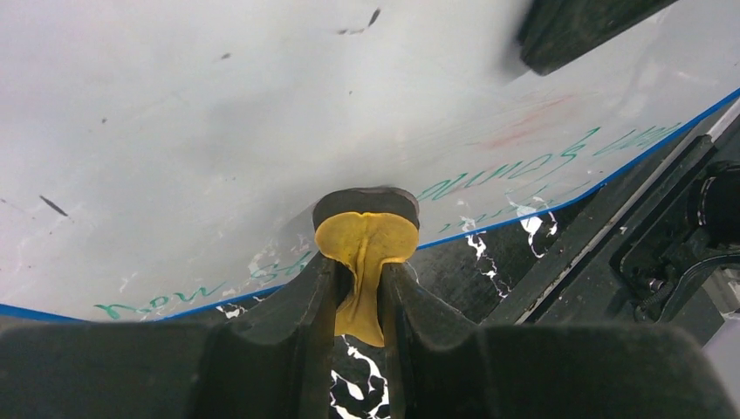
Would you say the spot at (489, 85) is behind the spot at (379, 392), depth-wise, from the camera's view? No.
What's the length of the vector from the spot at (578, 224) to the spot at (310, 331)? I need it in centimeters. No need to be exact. 26
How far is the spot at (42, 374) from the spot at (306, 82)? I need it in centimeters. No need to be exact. 7
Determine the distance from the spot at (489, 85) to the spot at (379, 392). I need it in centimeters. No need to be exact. 21
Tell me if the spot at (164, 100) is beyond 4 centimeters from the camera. Yes.
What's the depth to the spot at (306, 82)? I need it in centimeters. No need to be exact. 8
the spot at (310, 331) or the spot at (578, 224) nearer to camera spot at (310, 331)
